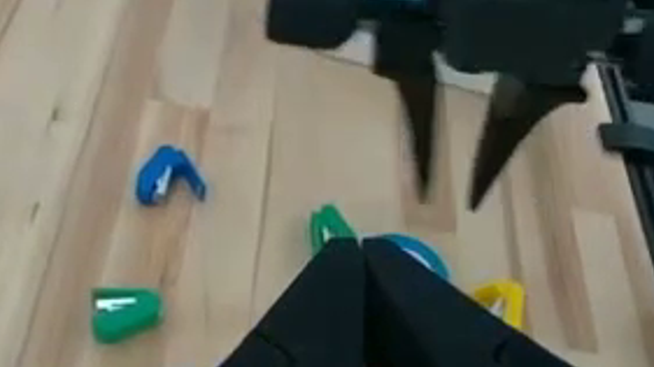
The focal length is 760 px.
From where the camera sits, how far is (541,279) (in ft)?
1.68

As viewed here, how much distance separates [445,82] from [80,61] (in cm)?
28.0

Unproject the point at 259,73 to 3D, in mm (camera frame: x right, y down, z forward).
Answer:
(-52, -84, 565)

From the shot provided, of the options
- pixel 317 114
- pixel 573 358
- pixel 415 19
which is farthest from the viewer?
pixel 317 114

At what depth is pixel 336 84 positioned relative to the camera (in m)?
0.58

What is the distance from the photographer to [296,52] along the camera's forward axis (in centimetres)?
58.8

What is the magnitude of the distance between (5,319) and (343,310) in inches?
15.04

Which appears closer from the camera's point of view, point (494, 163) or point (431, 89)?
point (431, 89)

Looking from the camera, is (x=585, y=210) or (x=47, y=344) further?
(x=585, y=210)

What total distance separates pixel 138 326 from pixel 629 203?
368 millimetres

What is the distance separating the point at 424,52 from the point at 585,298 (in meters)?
0.26

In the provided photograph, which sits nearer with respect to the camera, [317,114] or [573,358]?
[573,358]

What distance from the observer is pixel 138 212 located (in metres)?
0.47

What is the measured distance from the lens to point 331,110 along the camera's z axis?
1.833 ft

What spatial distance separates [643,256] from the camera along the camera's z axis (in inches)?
21.34

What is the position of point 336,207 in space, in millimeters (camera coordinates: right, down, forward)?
(5, 15, 487)

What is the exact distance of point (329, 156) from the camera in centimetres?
53.2

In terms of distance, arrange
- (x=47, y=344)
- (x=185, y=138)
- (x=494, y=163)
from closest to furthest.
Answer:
(x=494, y=163)
(x=47, y=344)
(x=185, y=138)

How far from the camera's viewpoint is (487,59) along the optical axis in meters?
0.27

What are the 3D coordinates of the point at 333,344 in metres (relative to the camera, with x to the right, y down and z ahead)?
(0.001, 0.015, 0.073)

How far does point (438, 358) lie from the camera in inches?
2.80

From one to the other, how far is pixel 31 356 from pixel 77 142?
14.9 centimetres

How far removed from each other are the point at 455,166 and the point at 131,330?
260 millimetres
